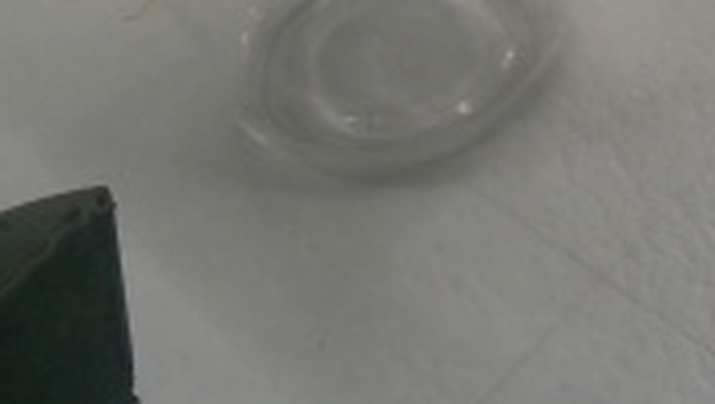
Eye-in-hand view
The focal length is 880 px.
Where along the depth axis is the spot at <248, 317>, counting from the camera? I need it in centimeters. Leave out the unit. 18.1
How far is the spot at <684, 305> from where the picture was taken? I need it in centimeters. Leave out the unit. 15.8
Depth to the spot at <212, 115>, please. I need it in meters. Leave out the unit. 0.218
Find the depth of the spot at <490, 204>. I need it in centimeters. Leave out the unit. 18.2
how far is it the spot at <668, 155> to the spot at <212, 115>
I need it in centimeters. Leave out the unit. 10.8
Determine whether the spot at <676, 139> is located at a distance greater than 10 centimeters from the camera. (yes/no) yes
